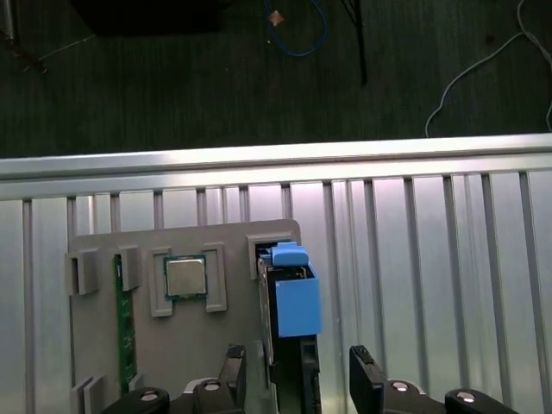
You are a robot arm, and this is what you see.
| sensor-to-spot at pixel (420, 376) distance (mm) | 316 |
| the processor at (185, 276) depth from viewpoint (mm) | 290 |
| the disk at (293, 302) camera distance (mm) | 157 |
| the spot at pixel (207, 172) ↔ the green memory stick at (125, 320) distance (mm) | 146 |
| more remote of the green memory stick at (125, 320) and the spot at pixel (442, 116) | spot at pixel (442, 116) |
